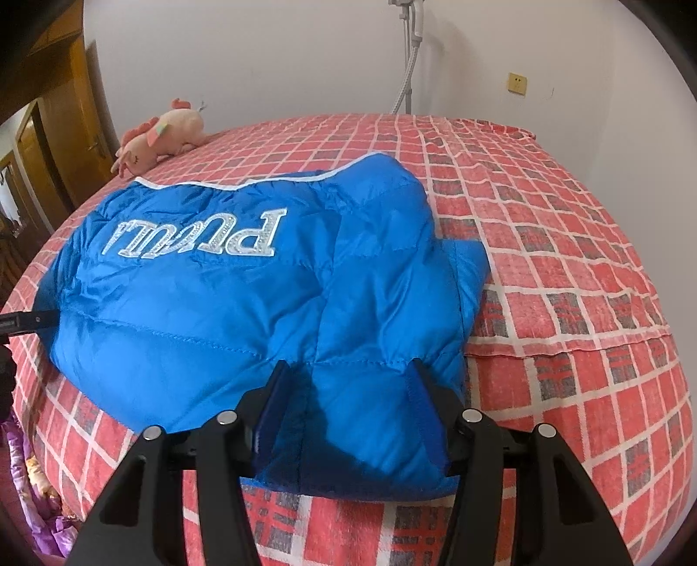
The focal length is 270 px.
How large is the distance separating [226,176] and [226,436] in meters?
0.445

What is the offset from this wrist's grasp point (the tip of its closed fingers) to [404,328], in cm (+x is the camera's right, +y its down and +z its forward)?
(2.6, -2.1, 0.0)

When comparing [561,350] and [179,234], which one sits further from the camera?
[179,234]

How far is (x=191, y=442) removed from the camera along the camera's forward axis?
0.066m

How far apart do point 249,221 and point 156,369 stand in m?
0.129

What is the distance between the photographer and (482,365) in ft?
0.517

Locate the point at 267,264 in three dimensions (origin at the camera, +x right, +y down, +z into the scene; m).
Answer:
(-0.051, -0.020, 0.162)

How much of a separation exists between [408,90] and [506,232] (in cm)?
82.5

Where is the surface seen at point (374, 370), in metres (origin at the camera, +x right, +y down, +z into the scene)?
(0.012, 0.034, 0.121)

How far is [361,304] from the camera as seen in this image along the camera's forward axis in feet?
0.457

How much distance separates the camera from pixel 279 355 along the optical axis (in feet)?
0.414

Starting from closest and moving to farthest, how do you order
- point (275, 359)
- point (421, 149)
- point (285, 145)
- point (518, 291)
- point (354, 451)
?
point (354, 451) < point (275, 359) < point (518, 291) < point (421, 149) < point (285, 145)

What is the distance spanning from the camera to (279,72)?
0.836 meters

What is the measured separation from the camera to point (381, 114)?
0.646m

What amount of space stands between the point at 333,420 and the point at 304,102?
1247 mm

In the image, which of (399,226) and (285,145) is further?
(285,145)

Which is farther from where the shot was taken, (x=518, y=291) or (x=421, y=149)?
(x=421, y=149)

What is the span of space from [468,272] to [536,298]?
9.0 centimetres

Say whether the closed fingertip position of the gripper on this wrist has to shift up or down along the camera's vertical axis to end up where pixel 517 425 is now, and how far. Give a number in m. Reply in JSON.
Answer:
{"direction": "down", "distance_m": 0.042}

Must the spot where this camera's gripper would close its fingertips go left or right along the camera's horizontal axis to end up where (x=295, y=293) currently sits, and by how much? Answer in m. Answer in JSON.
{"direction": "left", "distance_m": 0.031}

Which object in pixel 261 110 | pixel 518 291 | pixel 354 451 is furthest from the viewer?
pixel 261 110

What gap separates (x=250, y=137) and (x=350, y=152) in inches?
13.45

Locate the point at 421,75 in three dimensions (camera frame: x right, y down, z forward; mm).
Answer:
(291, -895, 776)

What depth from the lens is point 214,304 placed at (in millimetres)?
139

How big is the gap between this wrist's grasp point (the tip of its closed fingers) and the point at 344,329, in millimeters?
21

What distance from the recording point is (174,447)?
6.1 cm

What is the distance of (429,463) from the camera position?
94 millimetres
